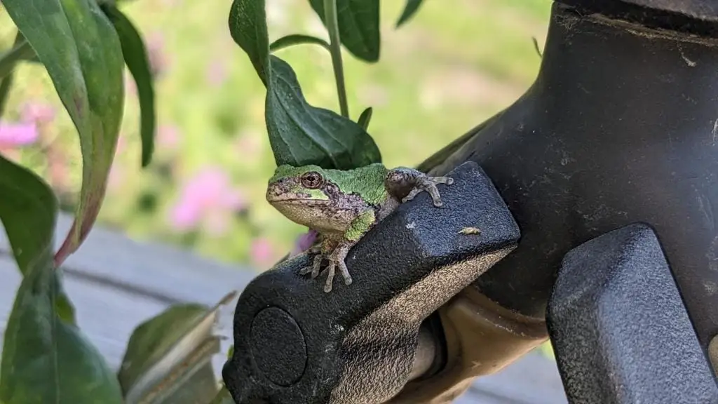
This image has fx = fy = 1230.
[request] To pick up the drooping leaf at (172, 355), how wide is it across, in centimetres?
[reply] Maybe 2.2 cm.
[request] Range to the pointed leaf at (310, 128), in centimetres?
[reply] I'd estimate 22.9 cm.
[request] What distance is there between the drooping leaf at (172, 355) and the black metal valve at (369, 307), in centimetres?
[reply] It's about 7.5 cm.
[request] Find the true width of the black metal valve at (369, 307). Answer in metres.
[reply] 0.029 m wide.
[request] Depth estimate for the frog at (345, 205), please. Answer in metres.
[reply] The camera is 0.254 m from the frog at (345, 205).
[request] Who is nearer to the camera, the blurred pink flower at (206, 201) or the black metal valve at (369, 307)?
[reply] The black metal valve, it seems.
